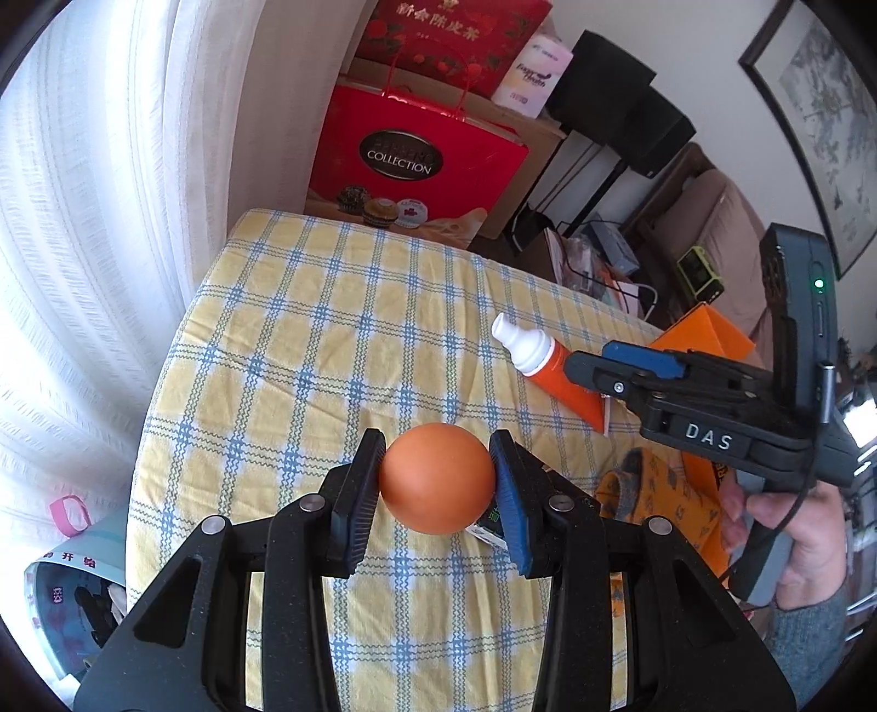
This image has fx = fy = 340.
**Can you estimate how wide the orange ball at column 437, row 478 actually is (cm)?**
Best guess: 3.7 cm.

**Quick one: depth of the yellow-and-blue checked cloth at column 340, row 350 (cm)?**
Roughly 19.7 cm from the viewpoint.

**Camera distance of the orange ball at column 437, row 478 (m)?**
The camera is 0.094 m from the orange ball at column 437, row 478.

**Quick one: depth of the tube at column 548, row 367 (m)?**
Around 0.220 m.

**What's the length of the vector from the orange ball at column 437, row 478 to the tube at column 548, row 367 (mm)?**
About 149 mm.

